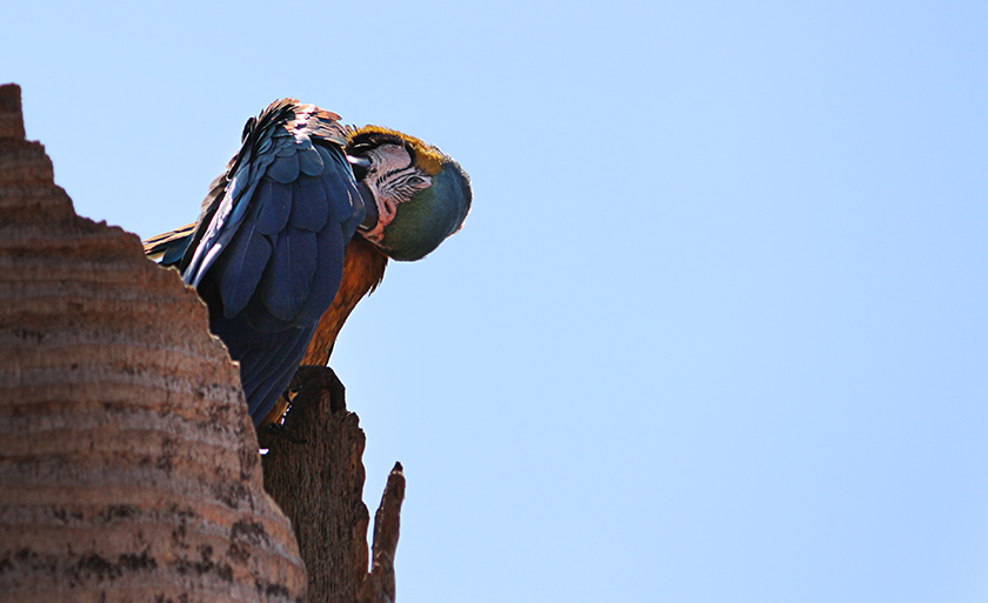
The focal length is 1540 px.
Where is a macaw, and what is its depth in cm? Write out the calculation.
Pixel: (307, 235)
Endpoints: (215, 334), (406, 134)
Apparent size = √((406 - 215)² + (334 - 134)²) = 277 px
Actual size ≈ 20.0 cm
Depth = focal length · actual size / apparent size = 1540 · 20.0 / 277 = 111.2 cm
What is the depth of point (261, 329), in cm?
104.1
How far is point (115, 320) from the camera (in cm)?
68.7
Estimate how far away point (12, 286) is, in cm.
68.1
